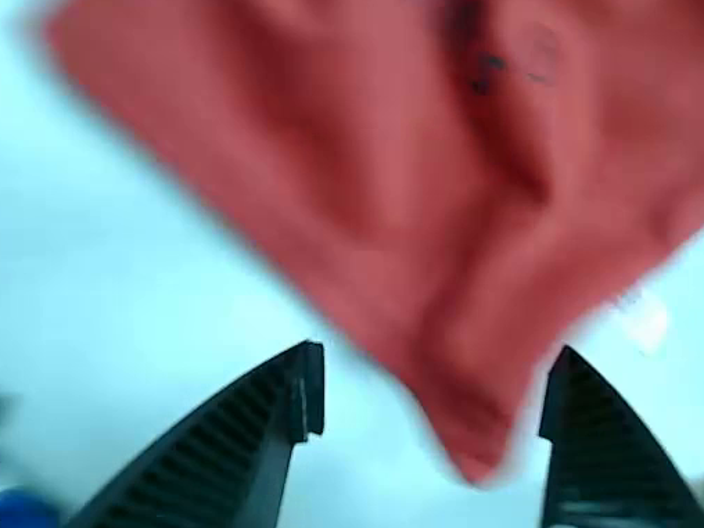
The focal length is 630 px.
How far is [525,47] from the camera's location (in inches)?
6.61

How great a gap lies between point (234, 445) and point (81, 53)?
0.344 ft

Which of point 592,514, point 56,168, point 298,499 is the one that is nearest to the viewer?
point 592,514

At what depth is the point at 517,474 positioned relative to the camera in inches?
8.91

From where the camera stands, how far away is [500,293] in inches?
7.44

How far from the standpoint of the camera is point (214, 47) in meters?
0.161

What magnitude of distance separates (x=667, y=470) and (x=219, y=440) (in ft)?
0.220

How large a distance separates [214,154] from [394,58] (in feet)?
0.177

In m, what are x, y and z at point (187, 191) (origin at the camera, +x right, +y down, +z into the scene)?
(-0.044, -0.019, 0.168)

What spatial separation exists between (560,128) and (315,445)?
0.417 feet

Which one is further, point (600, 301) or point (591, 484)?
point (600, 301)

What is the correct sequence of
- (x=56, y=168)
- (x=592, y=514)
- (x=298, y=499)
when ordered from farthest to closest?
(x=298, y=499) > (x=56, y=168) > (x=592, y=514)

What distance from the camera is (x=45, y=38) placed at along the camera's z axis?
148mm

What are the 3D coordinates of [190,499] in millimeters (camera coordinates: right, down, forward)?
(-22, 33, 87)

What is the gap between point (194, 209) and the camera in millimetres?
171

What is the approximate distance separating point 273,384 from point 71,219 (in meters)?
0.088

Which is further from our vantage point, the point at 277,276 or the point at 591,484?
the point at 277,276

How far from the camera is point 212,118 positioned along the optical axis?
0.164m

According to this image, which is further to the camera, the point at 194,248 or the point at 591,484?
the point at 194,248

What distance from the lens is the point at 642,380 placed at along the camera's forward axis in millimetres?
210

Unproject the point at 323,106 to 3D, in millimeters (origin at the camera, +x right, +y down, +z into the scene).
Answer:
(-8, -42, 167)

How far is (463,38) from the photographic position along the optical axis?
0.567 feet
